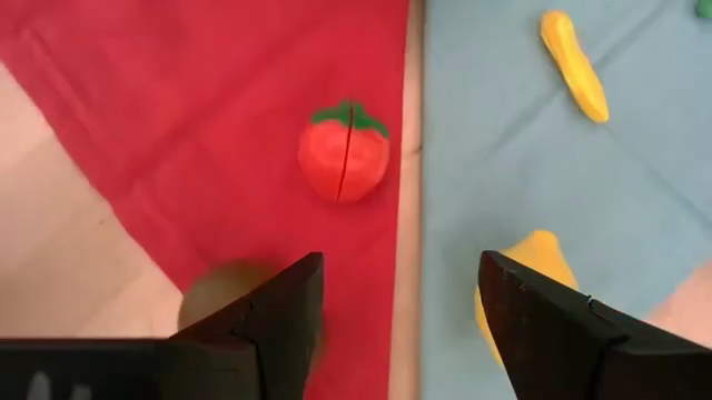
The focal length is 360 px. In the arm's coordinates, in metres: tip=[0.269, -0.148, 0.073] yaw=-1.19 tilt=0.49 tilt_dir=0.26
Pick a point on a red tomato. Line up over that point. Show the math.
Red tomato: at (342, 167)
Going straight down, the gripper lands at: (370, 262)
Gap right in the image: about -0.015 m
Gap up in the image: about 0.043 m
Image right, in the arm's axes = (cos(yaw), sin(yaw)) = (cos(-1.19), sin(-1.19)) = (0.372, -0.928)
Image up, in the arm's axes = (-sin(yaw), cos(yaw)) = (0.928, 0.372)
Move = gap right * image right + gap up * image up = -0.015 * (0.372, -0.928) + 0.043 * (0.928, 0.372) = (0.034, 0.030) m
Goal = tip + move = (0.269, -0.148) + (0.034, 0.030) = (0.303, -0.118) m
Length of the move = sqrt(0.034^2 + 0.030^2) = 0.045 m
Already lined up (within 0.02 m)? 0.045 >= 0.02, so no
